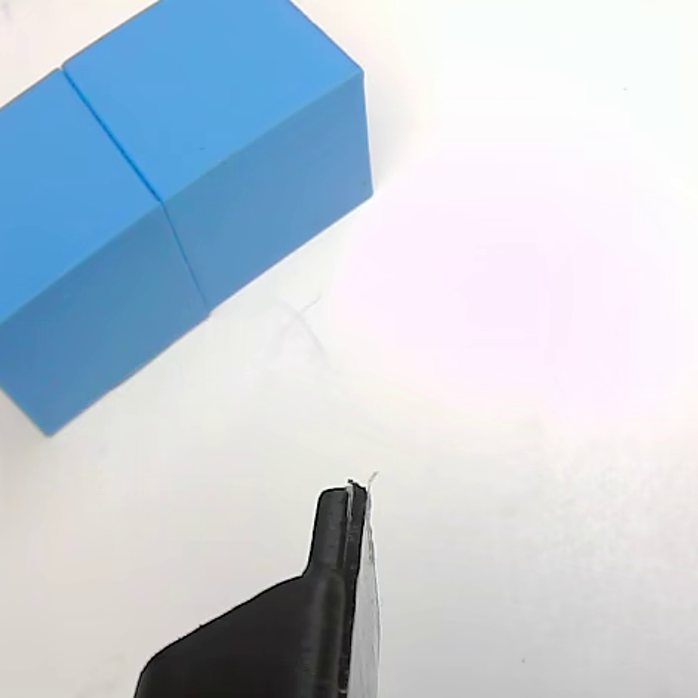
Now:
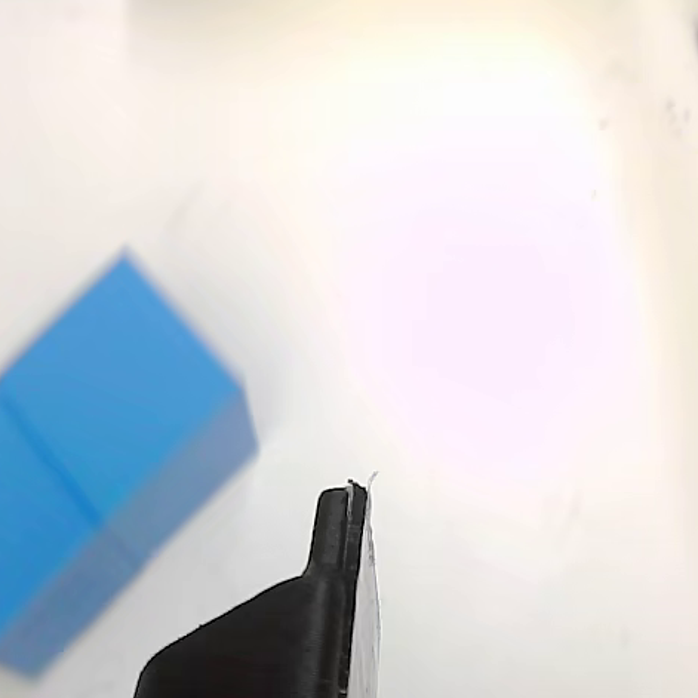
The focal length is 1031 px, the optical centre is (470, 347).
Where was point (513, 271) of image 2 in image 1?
[657, 61]
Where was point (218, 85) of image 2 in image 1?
out of view
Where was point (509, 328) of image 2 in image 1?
[652, 115]
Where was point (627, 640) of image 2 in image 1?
out of view
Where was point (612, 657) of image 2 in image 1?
out of view
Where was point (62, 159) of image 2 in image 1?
out of view
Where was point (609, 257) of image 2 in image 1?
out of view
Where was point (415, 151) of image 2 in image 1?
out of view
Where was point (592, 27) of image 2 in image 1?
out of view
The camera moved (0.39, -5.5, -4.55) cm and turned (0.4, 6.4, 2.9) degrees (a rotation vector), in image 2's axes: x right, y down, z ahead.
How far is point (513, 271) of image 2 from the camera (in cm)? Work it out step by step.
Match in image 1: (657, 61)
Lens distortion: too large to triangulate
Depth: about 31.7 cm
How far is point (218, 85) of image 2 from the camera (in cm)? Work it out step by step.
Match in image 1: out of view, so can't triangulate
Depth: about 33.1 cm
